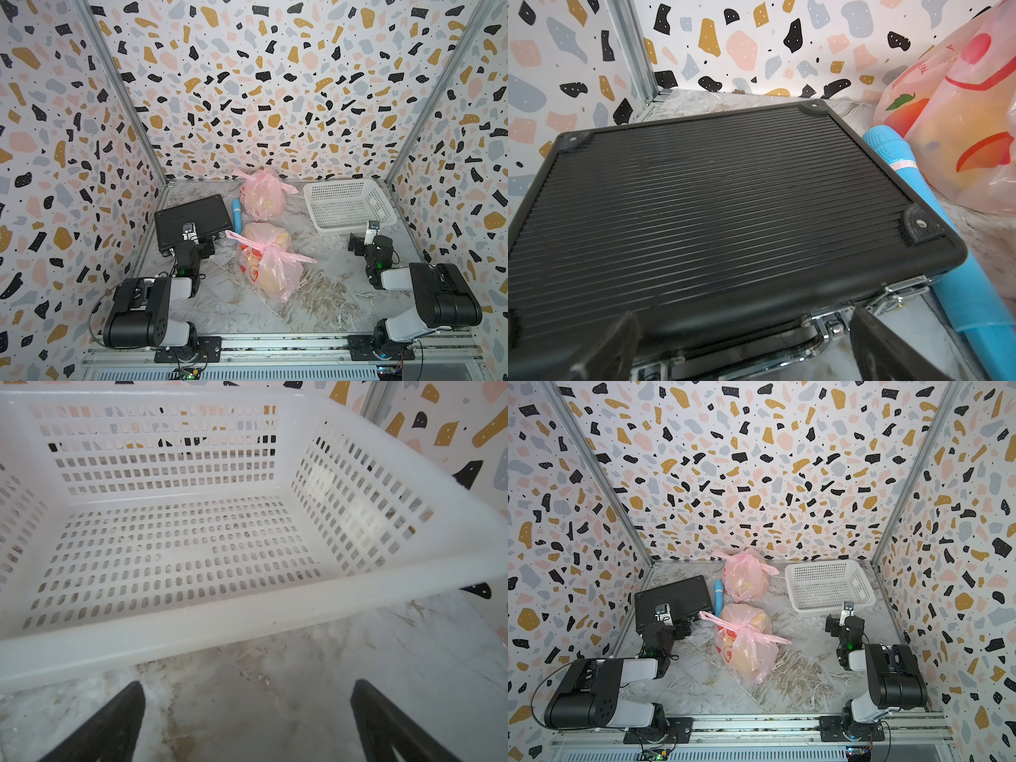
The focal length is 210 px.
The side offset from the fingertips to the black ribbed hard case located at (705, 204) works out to 0.027 metres left.
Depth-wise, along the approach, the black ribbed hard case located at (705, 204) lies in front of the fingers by 0.075 metres.
